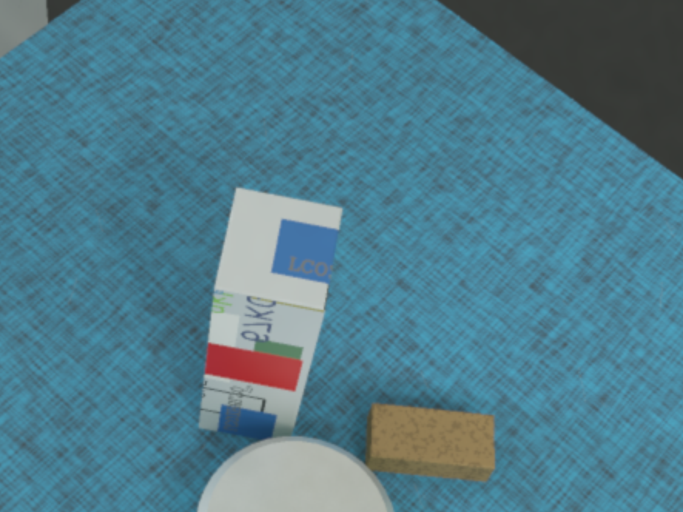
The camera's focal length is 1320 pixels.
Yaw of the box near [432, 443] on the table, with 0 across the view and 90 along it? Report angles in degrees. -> 2
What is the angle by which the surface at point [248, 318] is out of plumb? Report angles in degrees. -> 0
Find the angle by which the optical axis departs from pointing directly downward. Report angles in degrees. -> 32
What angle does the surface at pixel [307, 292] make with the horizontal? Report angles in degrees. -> 0
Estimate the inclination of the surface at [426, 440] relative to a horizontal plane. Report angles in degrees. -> 0
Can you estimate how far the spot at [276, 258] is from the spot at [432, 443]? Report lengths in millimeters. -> 140
